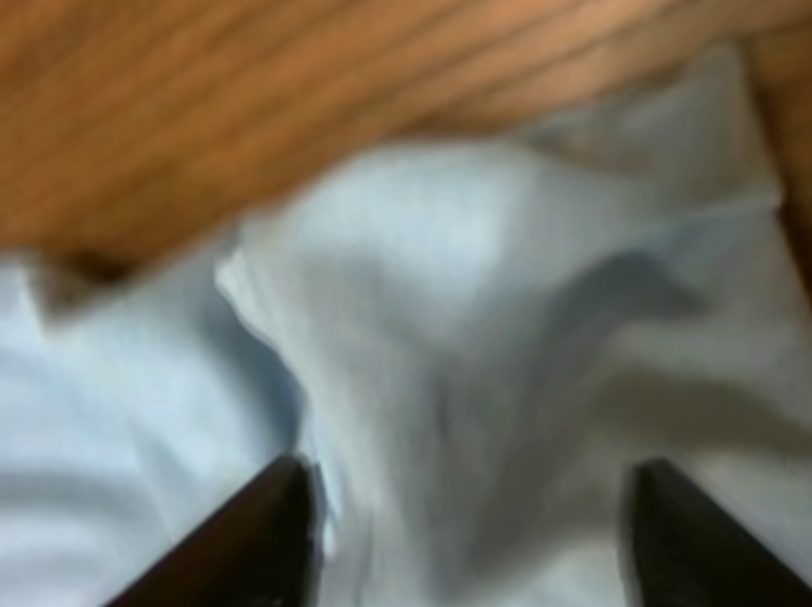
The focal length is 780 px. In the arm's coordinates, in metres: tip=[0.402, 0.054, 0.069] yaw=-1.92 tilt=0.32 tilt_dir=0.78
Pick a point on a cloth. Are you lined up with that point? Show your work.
Cloth: at (501, 322)
Going straight down, the gripper lands at: (569, 288)
Offset right in the image ≈ -0.015 m
Offset up in the image ≈ -0.010 m
Image right, in the arm's axes = (cos(yaw), sin(yaw)) = (cos(-1.92), sin(-1.92)) = (-0.342, -0.940)
Image up, in the arm's axes = (-sin(yaw), cos(yaw)) = (0.940, -0.342)
Move = offset right × image right + offset up × image up = -0.015 × (-0.342, -0.940) + (-0.010) × (0.940, -0.342) = (-0.004, 0.018) m
New position = tip + move = (0.402, 0.054) + (-0.004, 0.018) = (0.398, 0.072) m
Distance to move = √((-0.004)² + 0.018²) = 0.018 m
Lined up (within 0.02 m)? 0.018 < 0.02, so yes
